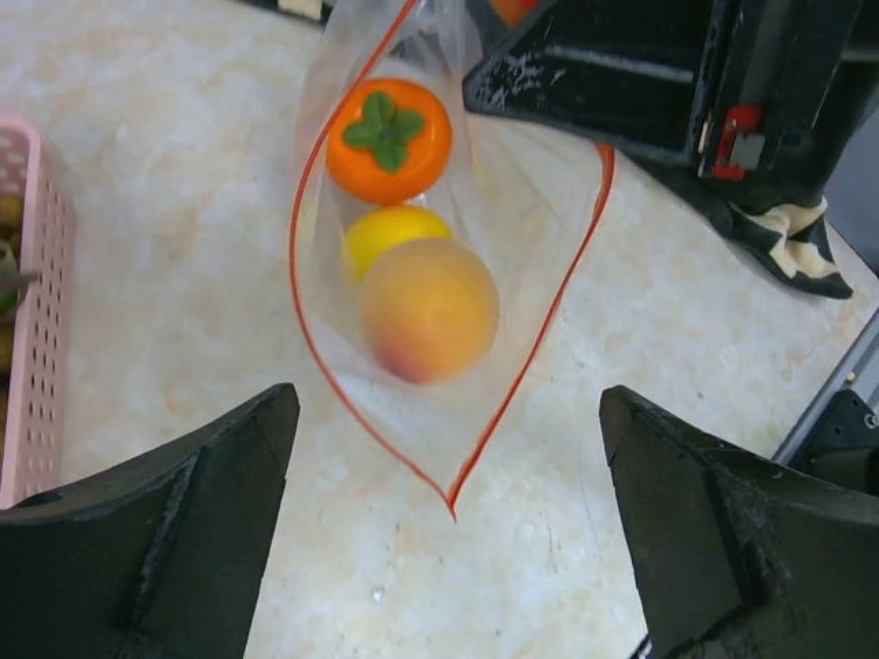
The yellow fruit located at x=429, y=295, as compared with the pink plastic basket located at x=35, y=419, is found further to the right in the image.
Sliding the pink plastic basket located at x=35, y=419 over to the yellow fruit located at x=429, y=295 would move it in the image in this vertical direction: up.
